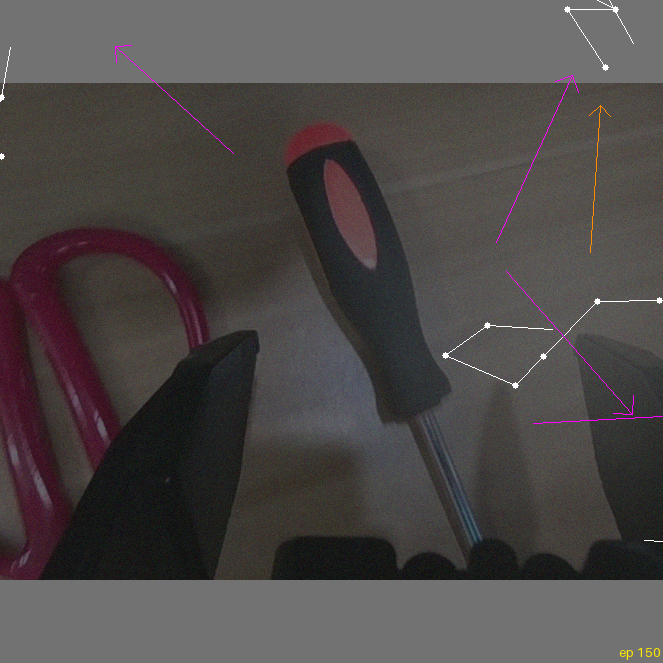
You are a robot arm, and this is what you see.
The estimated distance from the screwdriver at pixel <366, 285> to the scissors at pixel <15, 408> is 9.7 cm.
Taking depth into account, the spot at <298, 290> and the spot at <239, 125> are 5.7 cm apart.
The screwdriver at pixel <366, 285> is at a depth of 15.4 cm.
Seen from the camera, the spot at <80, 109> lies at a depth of 18.1 cm.
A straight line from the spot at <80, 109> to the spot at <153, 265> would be 5.8 cm long.
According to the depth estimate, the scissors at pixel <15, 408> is 15.6 cm from the camera.
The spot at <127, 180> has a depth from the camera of 17.6 cm.
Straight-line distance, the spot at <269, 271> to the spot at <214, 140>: 4.6 cm.
